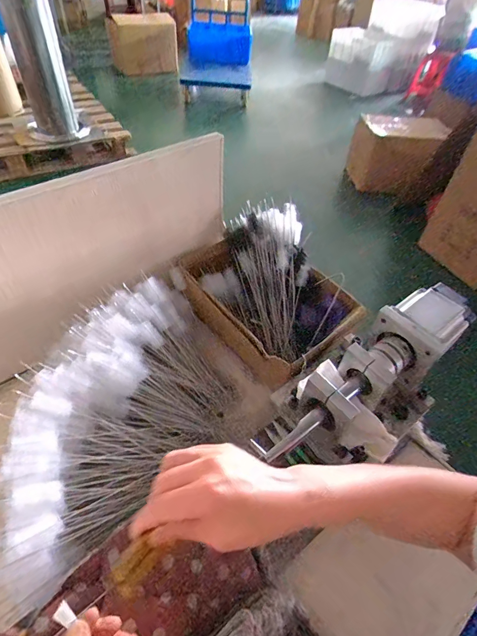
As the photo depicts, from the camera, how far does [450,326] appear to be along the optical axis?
467 mm

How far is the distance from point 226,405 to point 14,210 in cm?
38.0

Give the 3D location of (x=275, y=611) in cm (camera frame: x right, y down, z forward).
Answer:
(3.8, 30.7, 38.4)

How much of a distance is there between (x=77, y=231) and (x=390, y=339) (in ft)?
1.476

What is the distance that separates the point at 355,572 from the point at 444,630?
4.01 inches

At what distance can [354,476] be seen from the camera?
0.335 meters

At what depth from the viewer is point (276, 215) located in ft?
2.130

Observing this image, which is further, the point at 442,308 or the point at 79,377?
the point at 442,308

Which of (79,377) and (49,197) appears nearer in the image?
(79,377)

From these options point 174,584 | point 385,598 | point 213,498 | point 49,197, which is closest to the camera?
point 213,498

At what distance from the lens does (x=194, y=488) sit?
27.3cm

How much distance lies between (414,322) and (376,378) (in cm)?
9.7

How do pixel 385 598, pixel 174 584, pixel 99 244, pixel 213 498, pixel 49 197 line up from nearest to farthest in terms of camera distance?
pixel 213 498, pixel 174 584, pixel 385 598, pixel 49 197, pixel 99 244

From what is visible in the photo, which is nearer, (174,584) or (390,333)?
(174,584)

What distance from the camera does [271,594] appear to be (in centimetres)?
39.2

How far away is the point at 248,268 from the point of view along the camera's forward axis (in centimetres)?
64.4

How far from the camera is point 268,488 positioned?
0.927 feet

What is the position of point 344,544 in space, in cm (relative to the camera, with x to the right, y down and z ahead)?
(12.4, 26.6, 43.1)

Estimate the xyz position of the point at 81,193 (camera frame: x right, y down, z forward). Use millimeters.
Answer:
(-214, -170, 499)

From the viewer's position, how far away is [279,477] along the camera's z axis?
11.76 inches

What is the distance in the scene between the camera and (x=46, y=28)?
209.3 cm

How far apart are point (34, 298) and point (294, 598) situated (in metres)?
0.496

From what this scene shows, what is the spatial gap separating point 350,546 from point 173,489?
0.276 m
